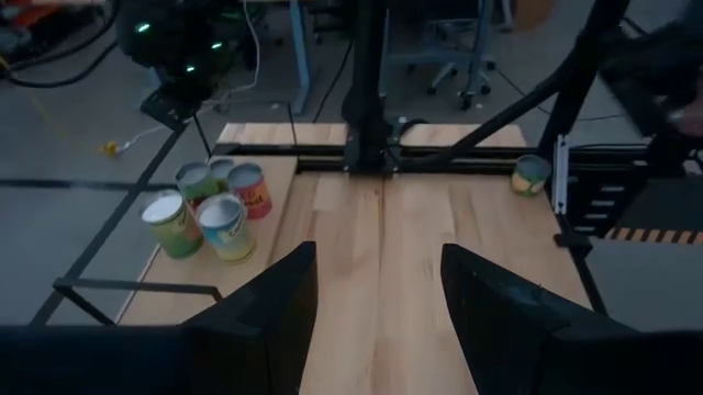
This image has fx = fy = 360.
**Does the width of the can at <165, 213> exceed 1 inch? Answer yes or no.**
Yes.

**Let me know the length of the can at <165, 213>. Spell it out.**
Four inches.

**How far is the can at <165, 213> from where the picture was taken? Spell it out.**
Twenty-two inches.

